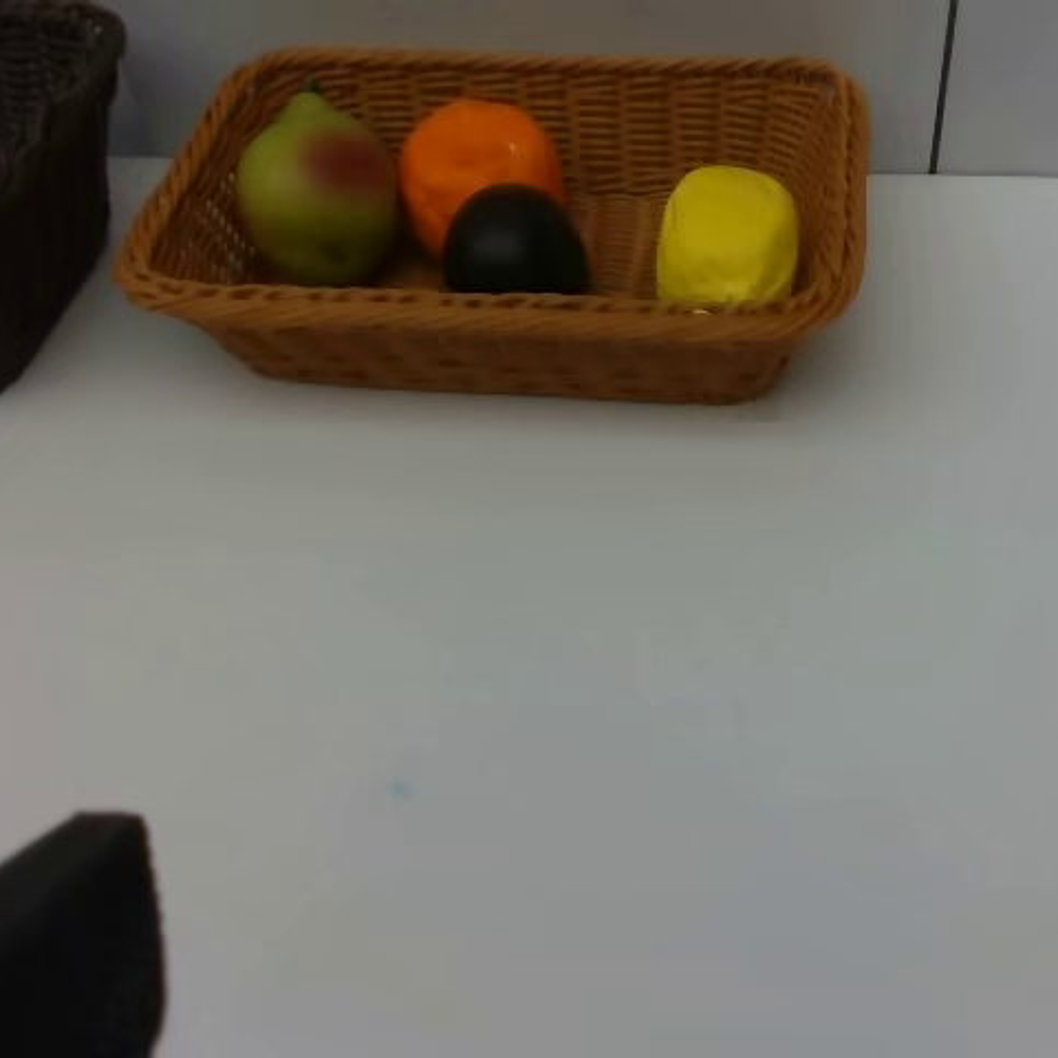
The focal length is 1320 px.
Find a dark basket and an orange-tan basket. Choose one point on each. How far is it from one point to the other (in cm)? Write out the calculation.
Dark basket: pixel (23, 199), depth ≈ 54.0 cm
Orange-tan basket: pixel (497, 342), depth ≈ 51.3 cm
Offset across the image ≈ 20.3 cm
Depth offset = 54.0 - 51.3 = 2.7 cm
Distance = √(offset across the image² + depth offset²) = √(20.3² + 2.7²) = 20.5 cm
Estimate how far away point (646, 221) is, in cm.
62.6
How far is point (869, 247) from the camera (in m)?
0.623
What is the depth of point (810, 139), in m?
0.607
